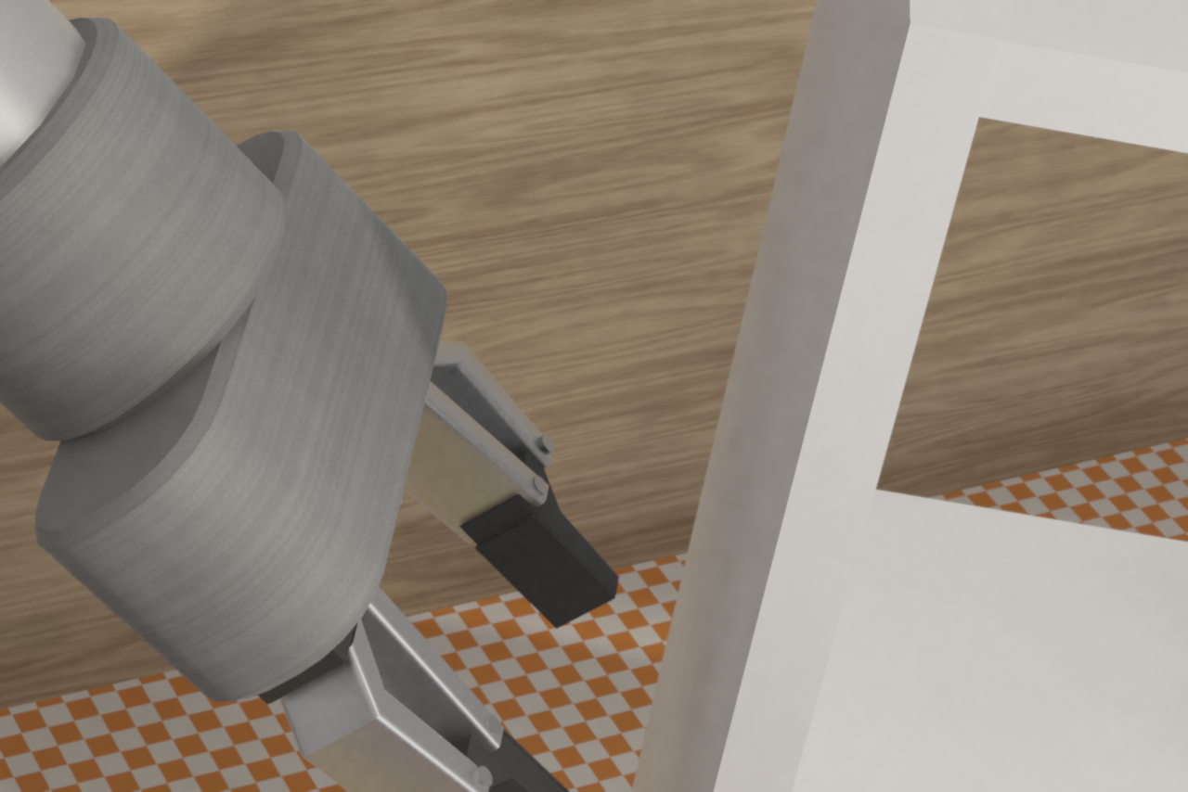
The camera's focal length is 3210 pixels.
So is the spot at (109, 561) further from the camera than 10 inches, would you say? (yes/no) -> Yes.
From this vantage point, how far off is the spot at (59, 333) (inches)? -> 24.6 inches.
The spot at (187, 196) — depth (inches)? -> 24.8 inches.
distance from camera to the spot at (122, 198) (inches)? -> 24.4 inches.
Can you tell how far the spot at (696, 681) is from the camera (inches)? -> 28.3 inches.
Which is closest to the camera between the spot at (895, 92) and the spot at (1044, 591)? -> The spot at (895, 92).
